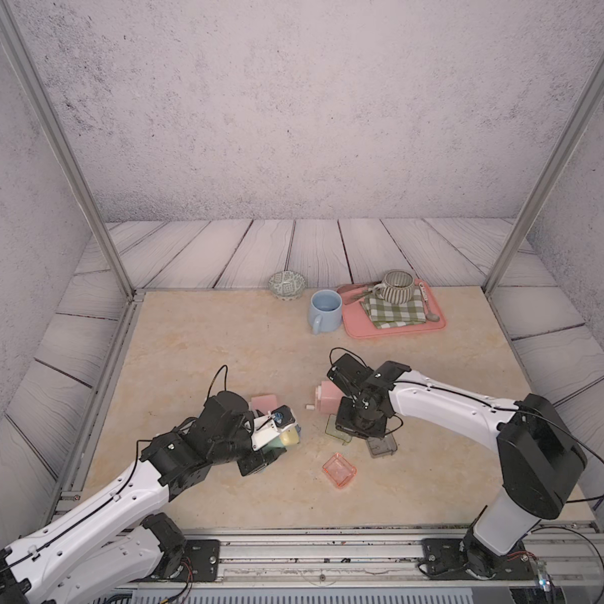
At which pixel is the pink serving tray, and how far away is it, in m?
(356, 323), 1.140 m
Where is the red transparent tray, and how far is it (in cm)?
(336, 467), 87.0 cm
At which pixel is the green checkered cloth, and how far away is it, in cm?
(382, 314), 114.7 cm
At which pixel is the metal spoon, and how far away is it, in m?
(432, 318), 1.144 m
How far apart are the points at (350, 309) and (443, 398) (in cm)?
65.0
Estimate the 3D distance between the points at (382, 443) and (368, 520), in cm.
17.4
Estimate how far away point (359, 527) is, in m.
0.810
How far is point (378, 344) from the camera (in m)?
1.098
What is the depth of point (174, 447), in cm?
55.9
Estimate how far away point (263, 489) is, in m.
0.839
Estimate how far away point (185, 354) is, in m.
1.084
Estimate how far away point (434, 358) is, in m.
1.059
